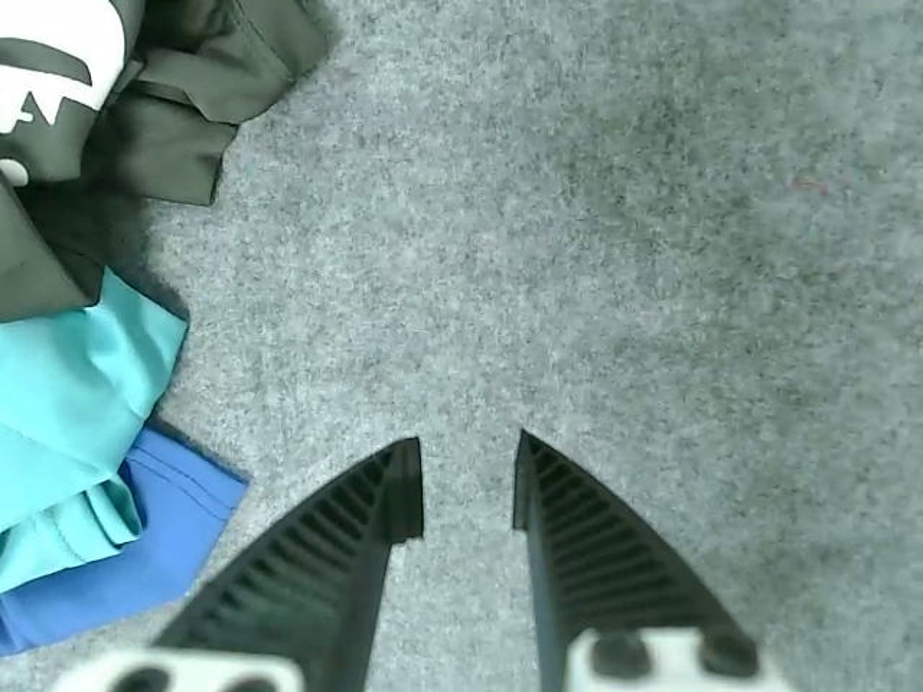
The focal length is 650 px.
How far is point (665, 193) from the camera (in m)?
0.22
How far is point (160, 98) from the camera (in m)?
0.21
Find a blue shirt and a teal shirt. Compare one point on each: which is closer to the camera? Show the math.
Blue shirt: pixel (103, 567), depth ≈ 24.7 cm
Teal shirt: pixel (71, 389), depth ≈ 21.5 cm
Depths: 21.5 < 24.7
Closer to the camera: teal shirt
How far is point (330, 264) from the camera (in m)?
0.23
